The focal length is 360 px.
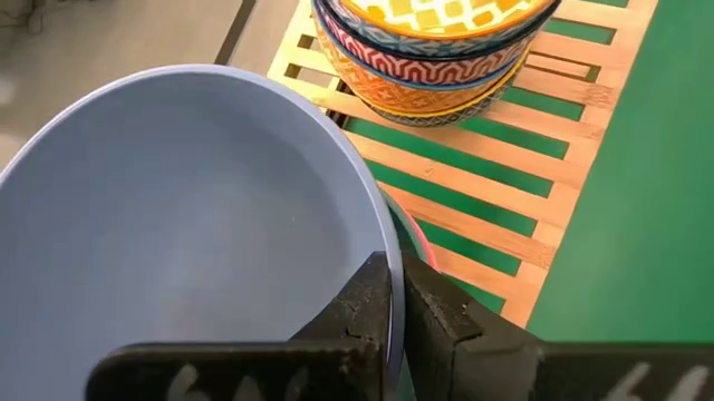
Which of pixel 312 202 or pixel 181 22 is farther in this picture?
pixel 181 22

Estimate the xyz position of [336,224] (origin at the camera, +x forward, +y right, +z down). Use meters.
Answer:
(0.142, -0.009, 0.008)

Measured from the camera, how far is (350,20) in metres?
0.147

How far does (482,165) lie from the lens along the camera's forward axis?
0.252m

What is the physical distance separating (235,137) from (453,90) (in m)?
0.103

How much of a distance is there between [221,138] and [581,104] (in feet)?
0.728

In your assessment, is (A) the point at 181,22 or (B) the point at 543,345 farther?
(A) the point at 181,22

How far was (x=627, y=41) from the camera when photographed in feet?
0.751

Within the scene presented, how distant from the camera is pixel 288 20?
1.511m

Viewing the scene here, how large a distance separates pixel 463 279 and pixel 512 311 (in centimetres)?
3.5

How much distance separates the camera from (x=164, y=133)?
137mm

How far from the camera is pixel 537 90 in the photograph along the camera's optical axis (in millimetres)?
241

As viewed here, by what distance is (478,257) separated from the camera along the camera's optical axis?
0.804 feet

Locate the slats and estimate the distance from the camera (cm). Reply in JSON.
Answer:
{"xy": [479, 181], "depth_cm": 24.4}

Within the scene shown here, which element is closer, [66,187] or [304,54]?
[66,187]

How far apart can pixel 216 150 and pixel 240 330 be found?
0.249ft

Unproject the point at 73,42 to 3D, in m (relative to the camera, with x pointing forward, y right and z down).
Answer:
(1.891, -1.518, -0.855)

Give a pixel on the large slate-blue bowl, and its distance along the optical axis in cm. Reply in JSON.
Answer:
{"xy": [191, 223], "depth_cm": 15.7}

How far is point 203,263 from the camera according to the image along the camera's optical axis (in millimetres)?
158
